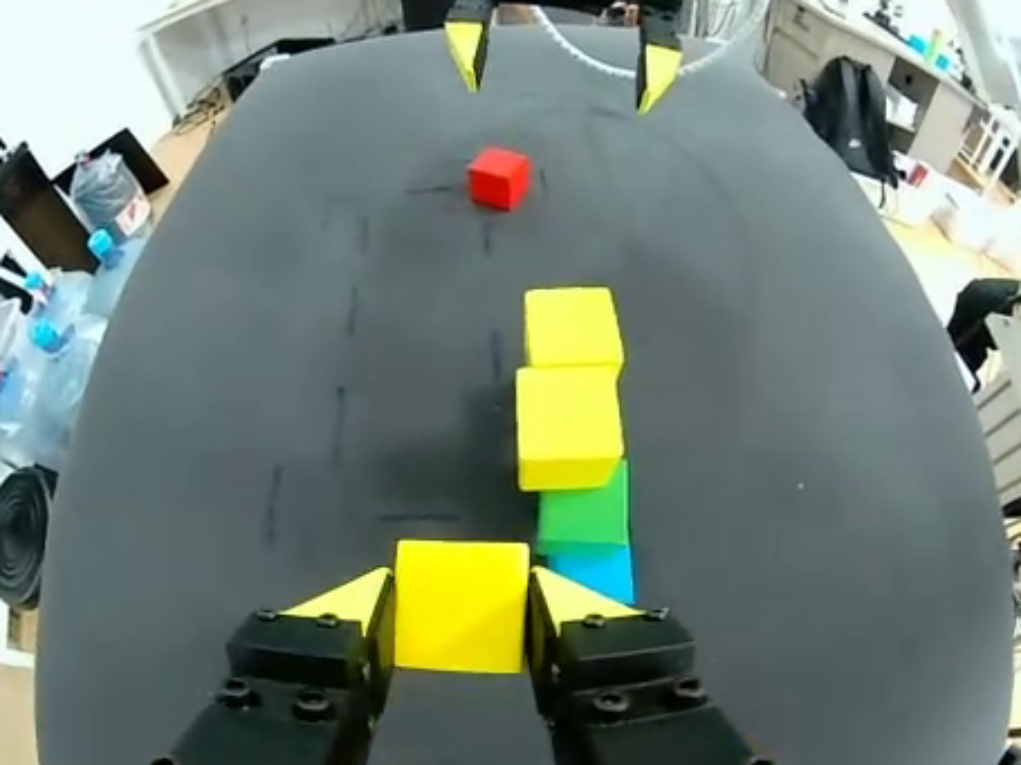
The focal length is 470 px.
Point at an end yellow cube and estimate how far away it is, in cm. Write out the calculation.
Pixel: (568, 324)
Endpoints: (526, 329), (618, 329)
Apparent size = 618 - 526 = 92 px
Physical size ≈ 3.1 cm
Distance = focal length * physical size / apparent size = 470 * 3.1 / 92 = 15.8 cm
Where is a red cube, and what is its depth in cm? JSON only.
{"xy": [499, 173], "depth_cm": 28.3}
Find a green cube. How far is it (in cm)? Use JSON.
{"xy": [575, 519], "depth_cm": 14.9}
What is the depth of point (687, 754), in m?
0.047
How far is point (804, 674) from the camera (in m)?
0.153
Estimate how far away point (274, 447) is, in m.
0.239
